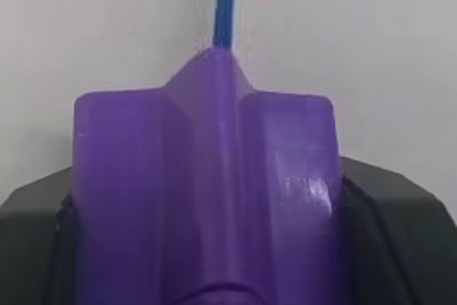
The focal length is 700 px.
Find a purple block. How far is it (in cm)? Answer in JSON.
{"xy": [205, 184], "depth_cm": 7.5}
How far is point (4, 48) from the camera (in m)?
0.112
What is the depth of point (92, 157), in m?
0.084
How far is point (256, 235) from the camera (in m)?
0.075
